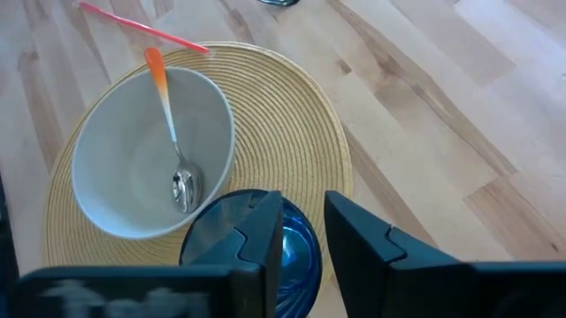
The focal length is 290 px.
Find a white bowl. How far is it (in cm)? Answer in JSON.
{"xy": [125, 158], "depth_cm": 32.1}
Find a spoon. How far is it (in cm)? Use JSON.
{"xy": [186, 185], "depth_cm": 30.1}
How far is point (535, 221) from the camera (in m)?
0.24
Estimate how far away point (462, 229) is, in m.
0.25
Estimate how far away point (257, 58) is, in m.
0.35
